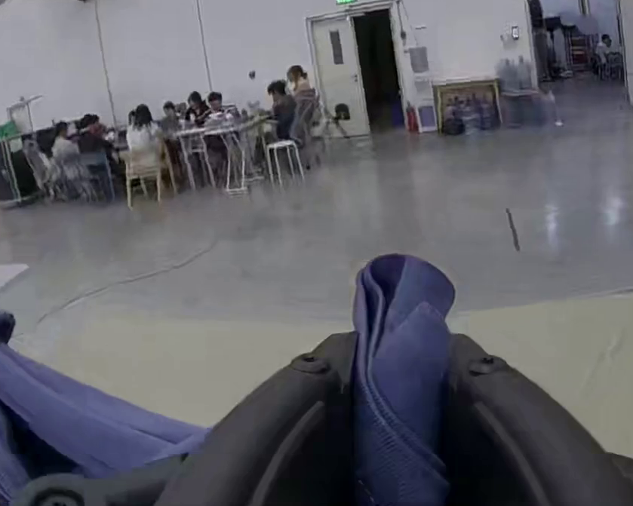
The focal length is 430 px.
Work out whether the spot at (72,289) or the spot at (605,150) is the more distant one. Of the spot at (72,289) and the spot at (605,150), the one with the larger depth is the spot at (605,150).
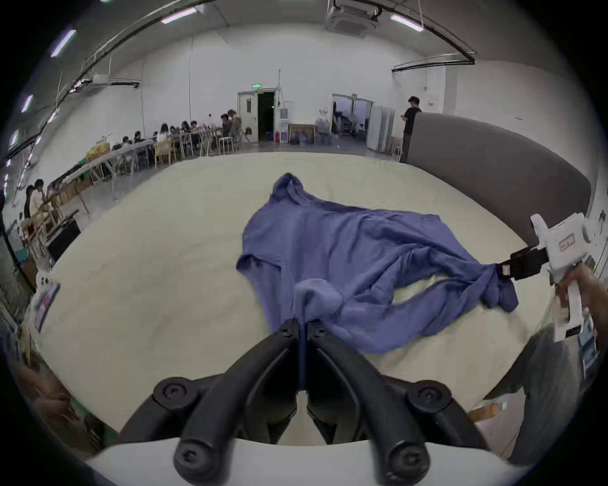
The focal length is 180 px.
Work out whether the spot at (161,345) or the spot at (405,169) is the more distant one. Of the spot at (161,345) and the spot at (405,169), the one with the larger depth is the spot at (405,169).
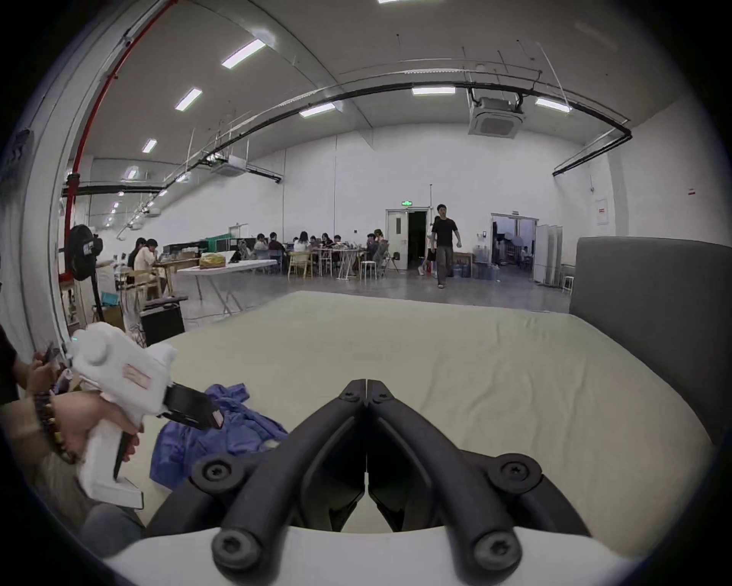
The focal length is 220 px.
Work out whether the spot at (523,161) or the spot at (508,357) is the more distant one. Of the spot at (523,161) and the spot at (508,357), the one with the larger depth is the spot at (523,161).
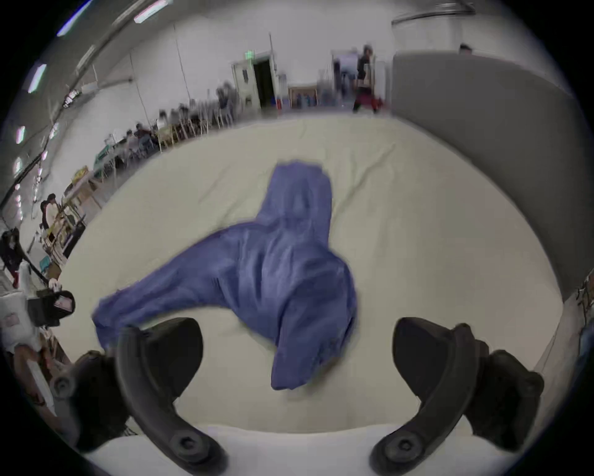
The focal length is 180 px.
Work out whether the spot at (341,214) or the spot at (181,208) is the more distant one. Of the spot at (341,214) and the spot at (181,208), the one with the larger depth is the spot at (181,208).
